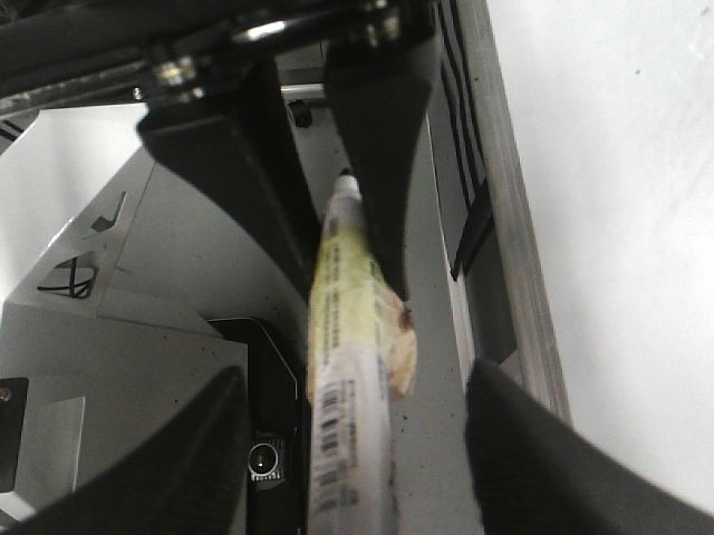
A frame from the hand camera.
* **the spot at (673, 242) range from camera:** 22.8cm
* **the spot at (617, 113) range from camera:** 25.8cm
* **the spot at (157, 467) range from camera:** 7.5cm
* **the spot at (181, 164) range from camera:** 11.5cm
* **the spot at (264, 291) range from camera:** 117.6cm
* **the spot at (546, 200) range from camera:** 28.0cm
